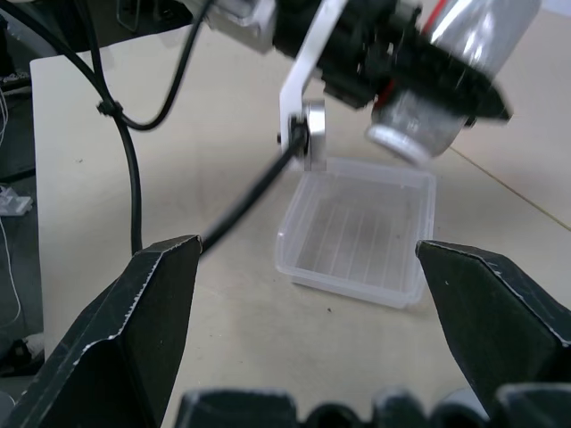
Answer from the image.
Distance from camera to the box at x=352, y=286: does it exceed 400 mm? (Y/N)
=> N.
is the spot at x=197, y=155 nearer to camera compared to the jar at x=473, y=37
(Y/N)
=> N.
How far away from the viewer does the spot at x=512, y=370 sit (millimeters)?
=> Roughly 66 mm from the viewpoint.
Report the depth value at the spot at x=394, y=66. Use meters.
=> The depth is 0.178 m.
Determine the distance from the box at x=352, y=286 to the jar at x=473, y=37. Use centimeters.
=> Roughly 16.6 cm.
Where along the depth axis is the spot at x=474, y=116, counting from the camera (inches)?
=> Somewhere near 7.5 in.
